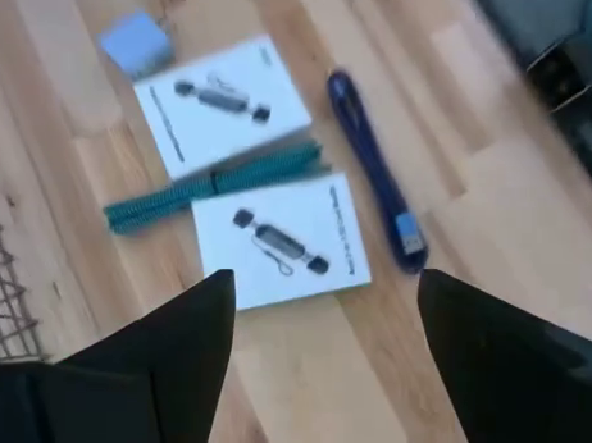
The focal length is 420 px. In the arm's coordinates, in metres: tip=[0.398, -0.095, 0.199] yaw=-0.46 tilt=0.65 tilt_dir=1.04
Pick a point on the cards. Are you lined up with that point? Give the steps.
Cards: at (279, 240)
Where the gripper would land if lowered vertically: (295, 325)
Offset right in the picture: about -0.012 m
Offset up in the picture: about 0.058 m
Picture right, in the arm's axes = (cos(yaw), sin(yaw)) = (cos(-0.46), sin(-0.46)) = (0.896, -0.444)
Picture up, in the arm's axes = (-sin(yaw), cos(yaw)) = (0.444, 0.896)
Move = offset right * picture right + offset up * picture up = -0.012 * (0.896, -0.444) + 0.058 * (0.444, 0.896) = (0.015, 0.057) m
Target = tip + move = (0.398, -0.095) + (0.015, 0.057) = (0.413, -0.038) m
Distance to move = sqrt(0.015^2 + 0.057^2) = 0.059 m
Lined up (within 0.02 m)? 0.059 >= 0.02, so no
